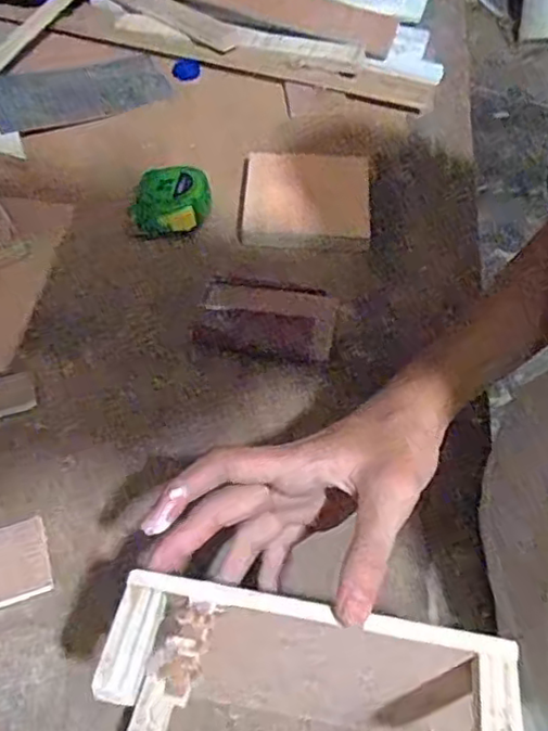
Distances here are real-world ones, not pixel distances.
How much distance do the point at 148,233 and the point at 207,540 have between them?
328mm

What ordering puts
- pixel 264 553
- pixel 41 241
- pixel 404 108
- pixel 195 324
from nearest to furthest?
pixel 264 553
pixel 195 324
pixel 41 241
pixel 404 108

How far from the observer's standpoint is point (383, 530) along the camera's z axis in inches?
13.27

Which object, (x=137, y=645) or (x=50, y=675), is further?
(x=50, y=675)

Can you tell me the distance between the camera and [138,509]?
0.483 meters

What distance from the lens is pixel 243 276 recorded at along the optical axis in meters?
0.583

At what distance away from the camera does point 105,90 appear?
77.1 centimetres

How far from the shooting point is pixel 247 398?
0.539 m

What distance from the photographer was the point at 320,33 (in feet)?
2.549

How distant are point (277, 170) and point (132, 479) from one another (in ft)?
1.086

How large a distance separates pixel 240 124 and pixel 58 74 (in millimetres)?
213

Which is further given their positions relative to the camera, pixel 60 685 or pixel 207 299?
pixel 207 299

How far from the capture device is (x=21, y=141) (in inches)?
28.01

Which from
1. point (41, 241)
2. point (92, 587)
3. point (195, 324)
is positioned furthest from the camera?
point (41, 241)

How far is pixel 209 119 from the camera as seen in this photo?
771 millimetres

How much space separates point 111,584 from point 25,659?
0.210 feet

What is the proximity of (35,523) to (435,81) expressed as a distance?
0.624m

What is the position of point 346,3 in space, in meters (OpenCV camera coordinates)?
(0.087, -0.432, 0.793)

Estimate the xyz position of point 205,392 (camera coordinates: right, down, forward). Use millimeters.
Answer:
(-53, 20, 537)

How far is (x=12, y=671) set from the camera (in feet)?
1.416

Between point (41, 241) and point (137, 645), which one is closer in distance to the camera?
point (137, 645)

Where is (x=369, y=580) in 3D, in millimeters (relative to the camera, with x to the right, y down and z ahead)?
(45, 100, 329)

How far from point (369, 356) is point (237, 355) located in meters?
0.106
